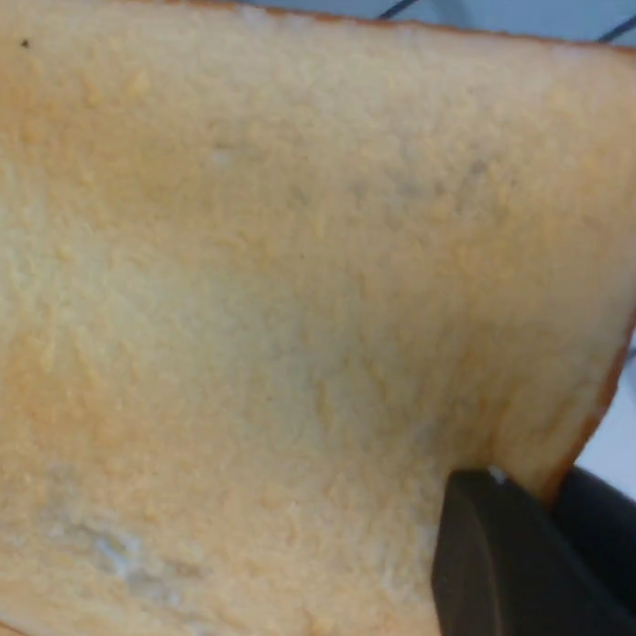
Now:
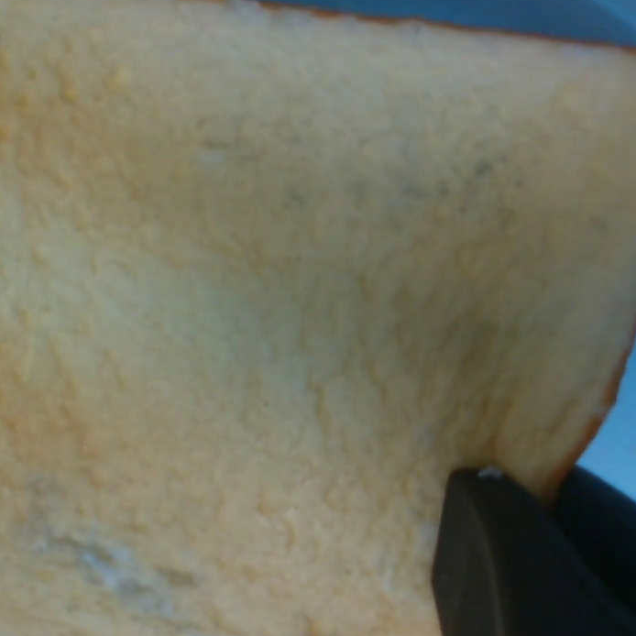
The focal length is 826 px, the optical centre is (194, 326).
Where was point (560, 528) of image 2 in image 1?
on the gripper
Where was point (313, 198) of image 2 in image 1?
moved
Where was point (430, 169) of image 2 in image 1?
moved
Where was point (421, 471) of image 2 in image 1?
moved
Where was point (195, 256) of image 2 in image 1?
moved
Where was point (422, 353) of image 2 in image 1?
moved
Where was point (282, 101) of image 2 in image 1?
moved
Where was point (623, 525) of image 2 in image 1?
on the gripper
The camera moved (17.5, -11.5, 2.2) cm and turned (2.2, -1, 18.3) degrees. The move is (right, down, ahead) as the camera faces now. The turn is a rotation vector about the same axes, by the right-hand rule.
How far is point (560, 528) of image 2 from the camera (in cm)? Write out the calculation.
Match in image 1: it moves with the camera, so can't triangulate
Depth by eye ≈ 10.1 cm
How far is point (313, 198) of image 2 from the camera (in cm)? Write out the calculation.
Match in image 1: it moved, so can't triangulate
Depth by eye ≈ 10.1 cm
